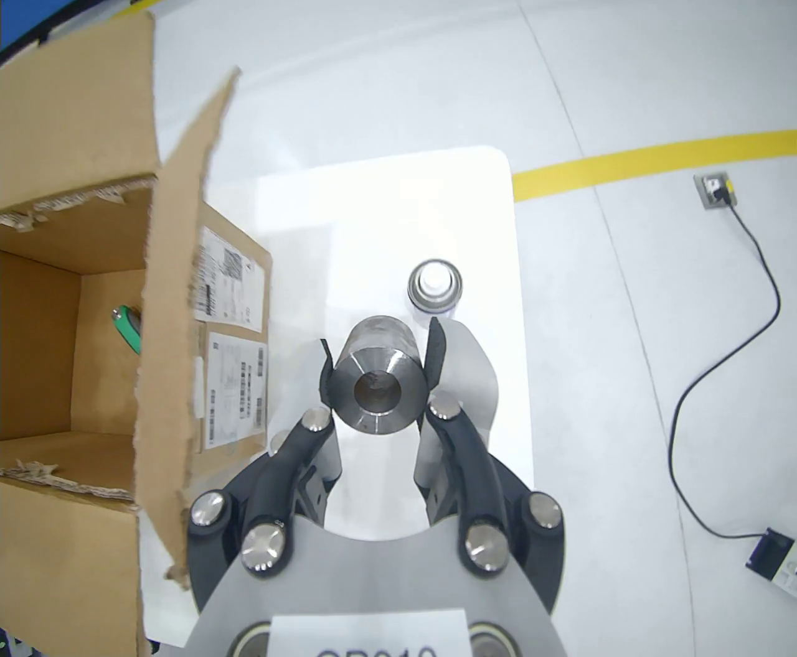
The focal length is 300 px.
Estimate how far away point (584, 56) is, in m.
0.949
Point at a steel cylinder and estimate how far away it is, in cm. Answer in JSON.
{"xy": [377, 389], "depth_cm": 11.3}
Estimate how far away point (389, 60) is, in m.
1.069
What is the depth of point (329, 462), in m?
0.089
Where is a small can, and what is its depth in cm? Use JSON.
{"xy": [435, 287], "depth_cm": 23.5}
